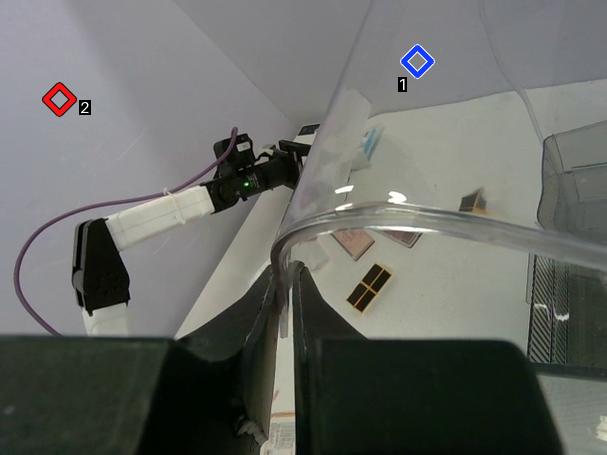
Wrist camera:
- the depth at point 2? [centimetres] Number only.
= 72.6
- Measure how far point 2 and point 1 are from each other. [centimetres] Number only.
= 68.7
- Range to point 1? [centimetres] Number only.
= 63.5
